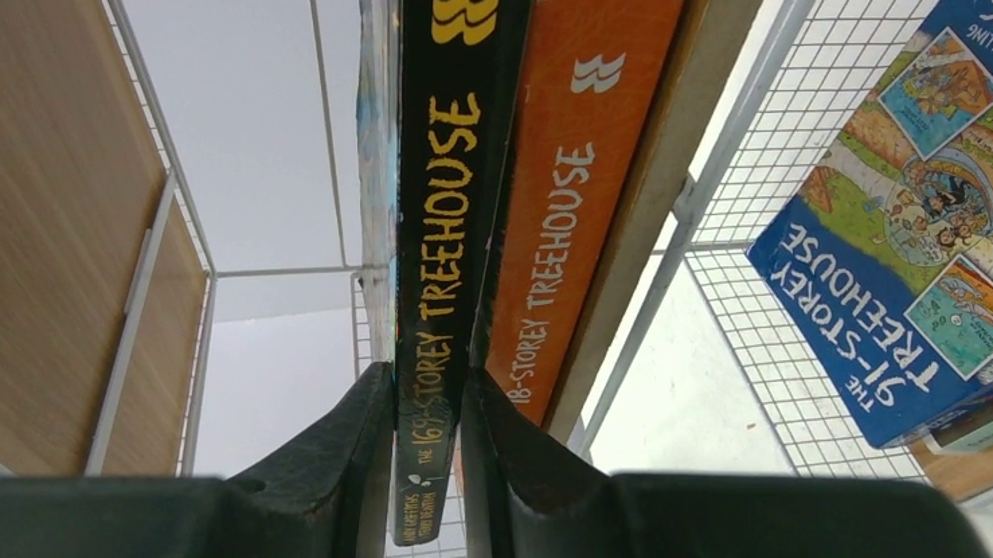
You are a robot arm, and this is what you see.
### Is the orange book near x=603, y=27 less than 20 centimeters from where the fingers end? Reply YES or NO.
YES

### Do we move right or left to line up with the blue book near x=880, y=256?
right

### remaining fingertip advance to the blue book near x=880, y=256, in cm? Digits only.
11.2

